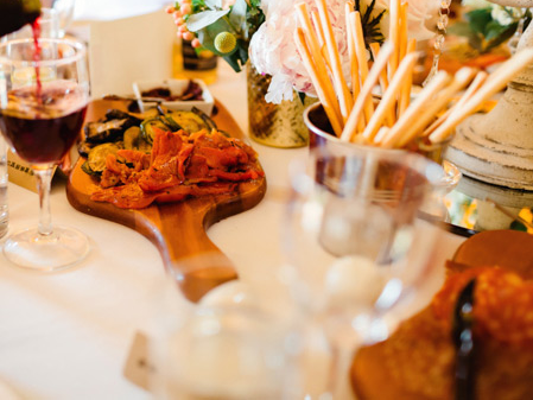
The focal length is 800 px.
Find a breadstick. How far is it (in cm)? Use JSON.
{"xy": [334, 58], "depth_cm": 66.1}
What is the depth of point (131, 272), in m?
0.642
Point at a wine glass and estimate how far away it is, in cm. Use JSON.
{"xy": [42, 133], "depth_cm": 61.7}
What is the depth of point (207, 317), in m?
0.450
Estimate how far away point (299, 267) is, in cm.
48.9
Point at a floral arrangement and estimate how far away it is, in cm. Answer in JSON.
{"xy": [277, 1], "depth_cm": 71.4}
